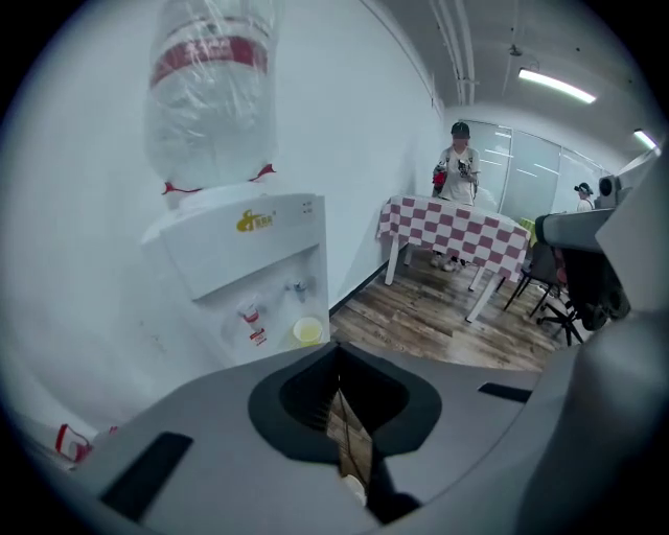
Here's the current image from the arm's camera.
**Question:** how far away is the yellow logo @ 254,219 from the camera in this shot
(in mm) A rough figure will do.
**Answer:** 200

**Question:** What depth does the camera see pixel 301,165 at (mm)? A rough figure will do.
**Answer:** 506

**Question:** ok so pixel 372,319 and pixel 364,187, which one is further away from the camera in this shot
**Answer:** pixel 372,319

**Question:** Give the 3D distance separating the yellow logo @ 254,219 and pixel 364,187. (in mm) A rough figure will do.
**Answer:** 789

